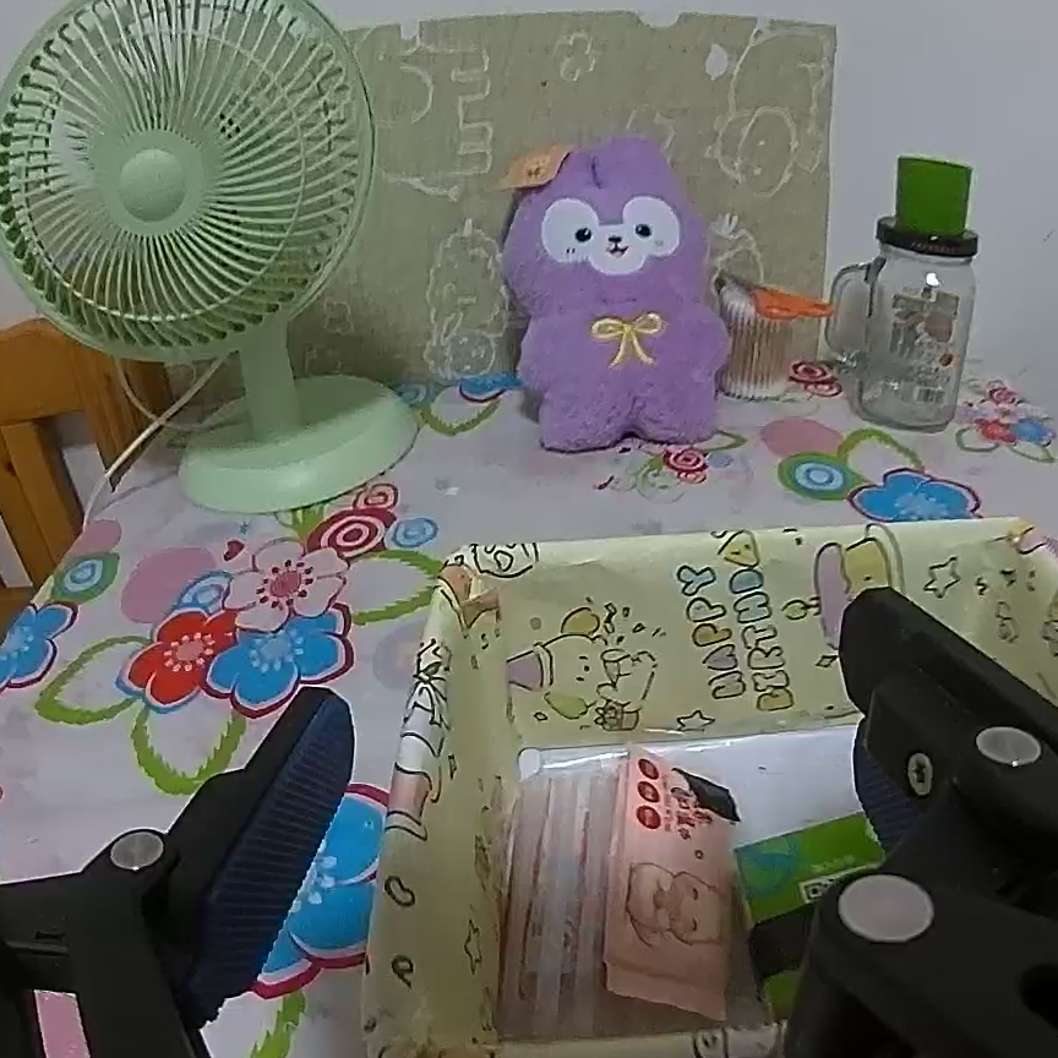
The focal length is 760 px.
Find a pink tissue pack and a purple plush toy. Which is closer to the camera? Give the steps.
Pink tissue pack: at (671, 892), depth: about 19.5 cm
Purple plush toy: at (610, 298), depth: about 45.4 cm
Depths: 19.5 < 45.4
Closer to the camera: pink tissue pack
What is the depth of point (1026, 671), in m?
0.211
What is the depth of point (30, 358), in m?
0.491
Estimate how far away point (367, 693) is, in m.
0.303
